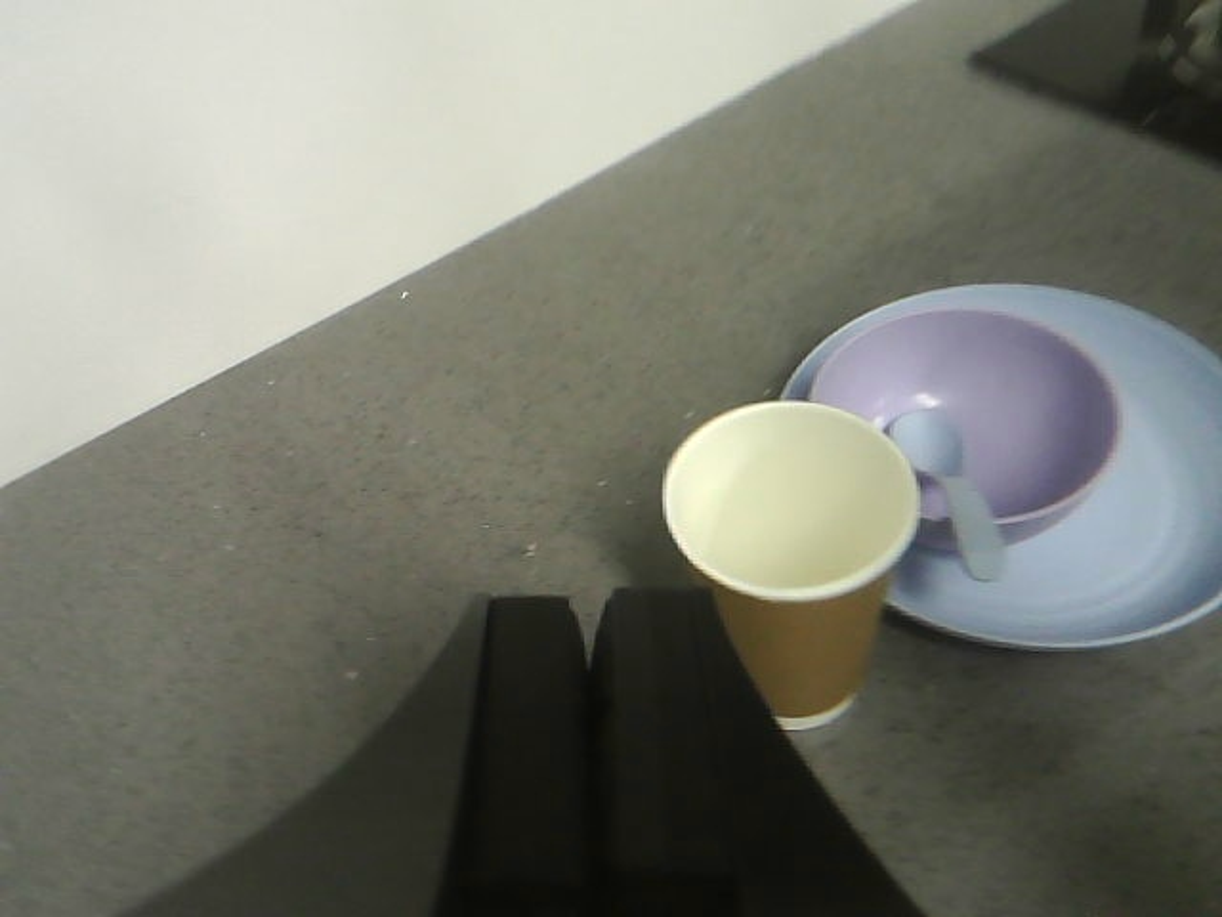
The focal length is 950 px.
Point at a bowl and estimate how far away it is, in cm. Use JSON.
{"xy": [1033, 405], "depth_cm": 46.9}
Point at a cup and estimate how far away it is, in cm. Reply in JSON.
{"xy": [791, 501], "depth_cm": 38.5}
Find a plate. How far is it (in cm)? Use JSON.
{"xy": [1127, 568], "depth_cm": 42.9}
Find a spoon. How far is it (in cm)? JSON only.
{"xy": [927, 438], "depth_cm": 48.3}
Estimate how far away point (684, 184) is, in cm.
69.4
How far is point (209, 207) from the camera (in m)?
0.580
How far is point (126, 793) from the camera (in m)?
0.452
